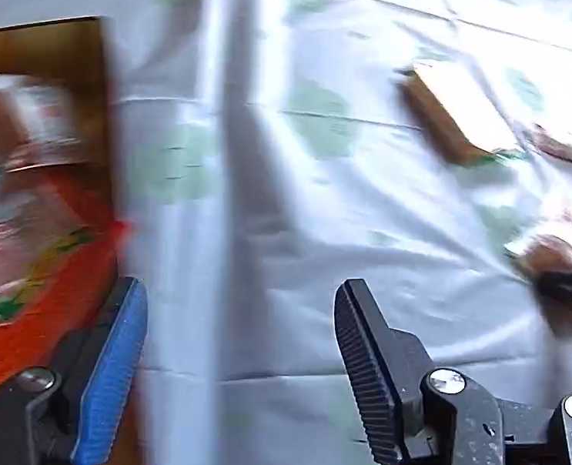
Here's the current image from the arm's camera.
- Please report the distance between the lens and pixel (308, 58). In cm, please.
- 32.9cm
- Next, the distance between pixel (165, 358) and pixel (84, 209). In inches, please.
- 3.0in
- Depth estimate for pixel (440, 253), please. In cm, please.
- 25.2cm
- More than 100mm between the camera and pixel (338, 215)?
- yes
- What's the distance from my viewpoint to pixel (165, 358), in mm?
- 196mm
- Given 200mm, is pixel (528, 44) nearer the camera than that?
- no
